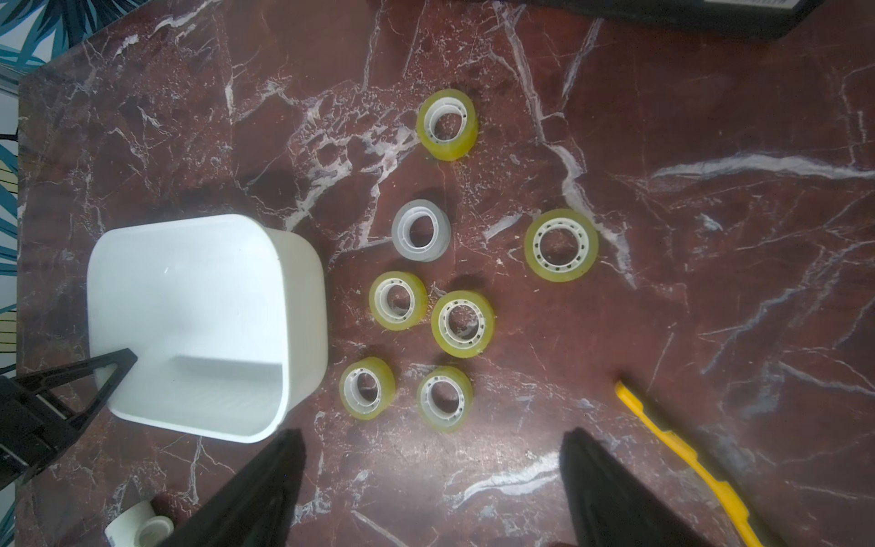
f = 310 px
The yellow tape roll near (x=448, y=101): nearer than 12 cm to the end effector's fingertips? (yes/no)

no

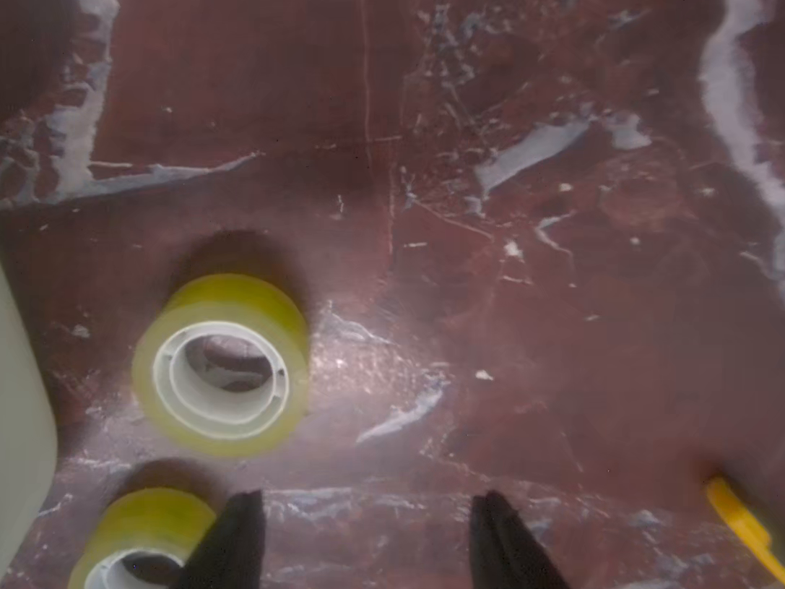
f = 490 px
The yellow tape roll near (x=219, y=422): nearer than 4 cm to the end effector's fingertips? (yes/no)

no

